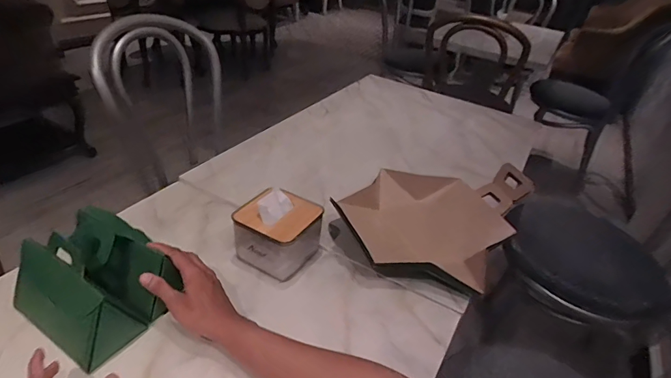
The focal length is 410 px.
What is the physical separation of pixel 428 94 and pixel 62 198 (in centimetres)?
166.1

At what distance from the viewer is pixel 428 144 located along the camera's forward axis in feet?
3.511

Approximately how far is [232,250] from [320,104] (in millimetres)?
644

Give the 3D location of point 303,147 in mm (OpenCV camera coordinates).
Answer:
(-78, -100, 994)

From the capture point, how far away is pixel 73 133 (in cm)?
200.4

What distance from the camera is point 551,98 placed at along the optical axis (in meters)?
2.204

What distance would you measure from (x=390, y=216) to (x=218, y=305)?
37.0 centimetres

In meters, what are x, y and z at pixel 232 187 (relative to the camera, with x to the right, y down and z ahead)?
(-0.208, -0.003, 0.831)

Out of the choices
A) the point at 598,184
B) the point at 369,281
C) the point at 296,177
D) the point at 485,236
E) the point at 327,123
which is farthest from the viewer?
the point at 598,184

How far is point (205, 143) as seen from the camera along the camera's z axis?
133.1 centimetres

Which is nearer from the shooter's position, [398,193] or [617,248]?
[398,193]

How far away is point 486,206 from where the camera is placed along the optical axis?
0.769m

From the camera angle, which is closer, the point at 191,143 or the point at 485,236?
the point at 485,236

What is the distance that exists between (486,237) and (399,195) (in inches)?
7.06

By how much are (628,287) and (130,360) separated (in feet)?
4.462

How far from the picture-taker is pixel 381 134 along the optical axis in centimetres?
108.2

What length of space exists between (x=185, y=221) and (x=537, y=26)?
2.498 metres

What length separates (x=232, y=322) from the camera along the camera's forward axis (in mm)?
505

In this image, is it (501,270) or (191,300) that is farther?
(501,270)

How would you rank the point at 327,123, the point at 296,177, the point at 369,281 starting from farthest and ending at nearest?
the point at 327,123 → the point at 296,177 → the point at 369,281

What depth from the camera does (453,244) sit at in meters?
0.755

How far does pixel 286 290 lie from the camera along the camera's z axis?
24.28 inches

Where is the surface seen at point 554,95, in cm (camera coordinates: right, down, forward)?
(119.3, -51.0, 224.8)
